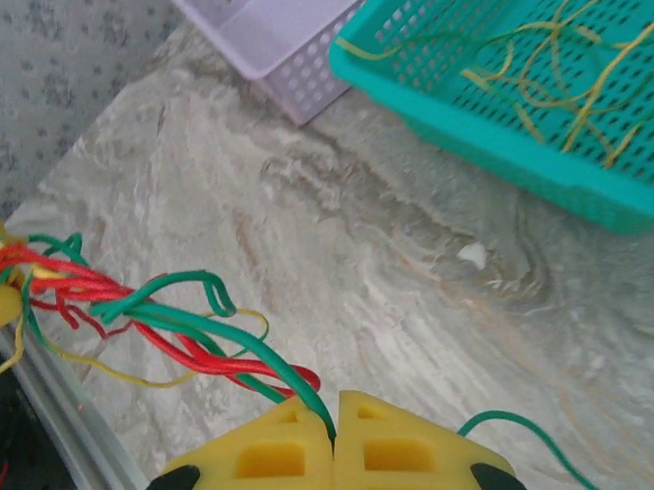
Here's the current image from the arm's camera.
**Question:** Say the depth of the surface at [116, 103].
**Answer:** 58.7 cm

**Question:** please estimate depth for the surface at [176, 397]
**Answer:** 36.5 cm

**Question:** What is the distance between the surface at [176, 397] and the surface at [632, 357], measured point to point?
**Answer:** 33.3 cm

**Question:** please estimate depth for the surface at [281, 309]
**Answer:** 36.4 cm

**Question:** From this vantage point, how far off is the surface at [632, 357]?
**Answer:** 26.0 cm

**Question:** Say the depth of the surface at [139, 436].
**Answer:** 36.3 cm

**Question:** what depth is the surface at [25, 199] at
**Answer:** 62.8 cm

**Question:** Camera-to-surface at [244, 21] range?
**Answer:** 55.0 cm

